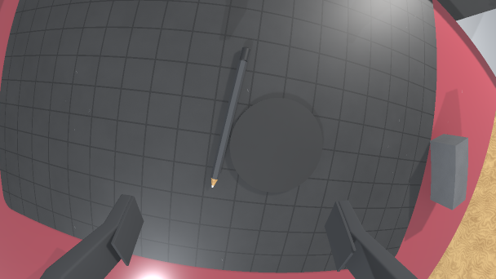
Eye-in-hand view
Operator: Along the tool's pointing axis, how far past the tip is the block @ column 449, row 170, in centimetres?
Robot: 7.1 centimetres
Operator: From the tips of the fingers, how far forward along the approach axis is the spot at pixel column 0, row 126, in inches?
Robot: 3.5 inches
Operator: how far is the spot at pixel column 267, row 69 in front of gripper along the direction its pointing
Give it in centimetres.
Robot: 13.0 centimetres
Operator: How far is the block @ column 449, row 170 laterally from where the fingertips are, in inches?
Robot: 10.2 inches to the right
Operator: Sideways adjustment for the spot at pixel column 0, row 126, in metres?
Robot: 0.313 metres to the left
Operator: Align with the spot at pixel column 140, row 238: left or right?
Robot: left
